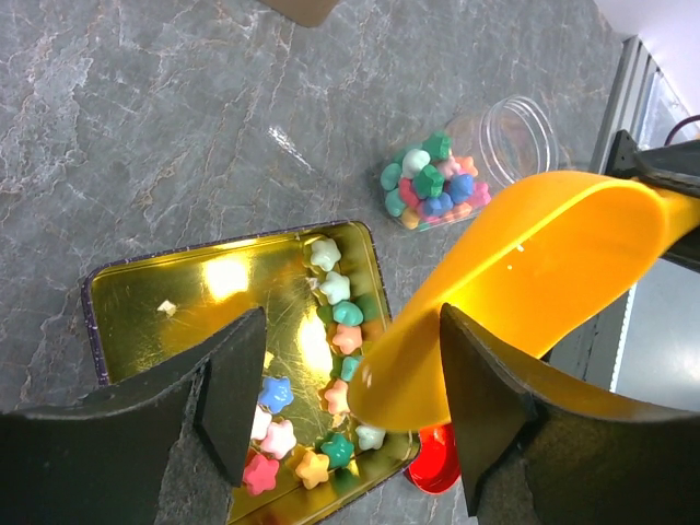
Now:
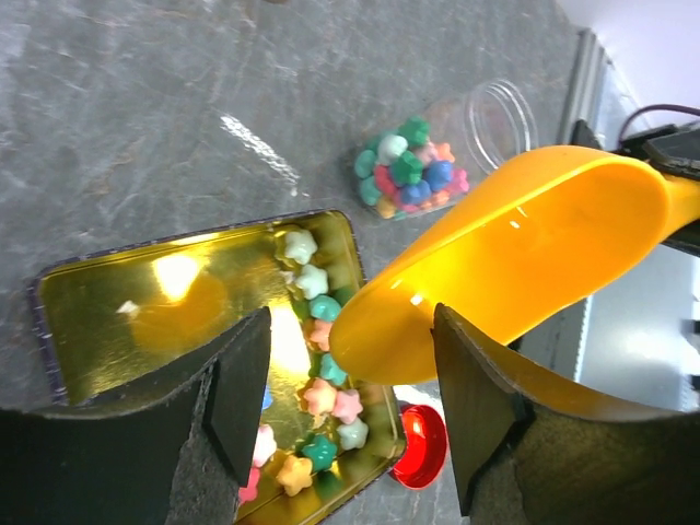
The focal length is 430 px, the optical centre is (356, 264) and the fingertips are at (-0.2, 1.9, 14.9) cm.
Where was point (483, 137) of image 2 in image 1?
[504, 152]
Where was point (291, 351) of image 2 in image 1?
[315, 353]
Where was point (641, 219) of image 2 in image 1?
[640, 237]
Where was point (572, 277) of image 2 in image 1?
[578, 298]
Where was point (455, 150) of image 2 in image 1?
[478, 164]
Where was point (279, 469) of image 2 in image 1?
[298, 463]
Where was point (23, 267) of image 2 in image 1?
[79, 268]
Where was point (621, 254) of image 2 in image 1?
[624, 272]
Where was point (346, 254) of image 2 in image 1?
[367, 263]
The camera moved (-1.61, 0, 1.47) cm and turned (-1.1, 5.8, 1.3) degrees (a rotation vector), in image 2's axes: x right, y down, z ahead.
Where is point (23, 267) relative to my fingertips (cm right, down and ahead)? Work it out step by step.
Match in image 1: (79, 268)
Lens distortion: small, but the parallax is too slight for a reliable depth
Depth ≈ 21.4 cm
Right of the camera ≈ -16.8 cm
Down from the camera ≈ 0.2 cm
Offset = (right, down, depth) - fingertips = (-16.8, 0.2, 21.4) - (-0.2, 1.9, 14.9) = (-16.6, -1.7, 6.5) cm
Would the fingertips close on that exact spot? no
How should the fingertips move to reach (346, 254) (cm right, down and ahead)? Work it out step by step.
Match in image 1: (367, 263)
Lens distortion: small
Without the rotation = (367, 263) rotated by (1.1, -5.8, -1.3) degrees = (323, 255)
Disparity in x = 323 - 346 = -23 px
Pixels from centre = 323 - 356 = -33 px
Depth = (focal length * move right - pixels from centre * move ahead) / disparity = (430 * (-1.61) - (-33) * 1.47) / (-23) = (-692.3 - (-48.51)) / (-23) = -643.79 / (-23) = 28.0 cm
Right of the camera = (x - centre x) * depth / focal length = (346 - 356) * 28.0 / 430 = -0.7 cm
Down from the camera = (y - centre y) * depth / focal length = (254 - 264) * 28.0 / 430 = -0.7 cm
Offset = (right, down, depth) - fingertips = (-0.7, -0.7, 28.0) - (-0.2, 1.9, 14.9) = (-0.5, -2.6, 13.1) cm
Would the fingertips close on that exact spot? no
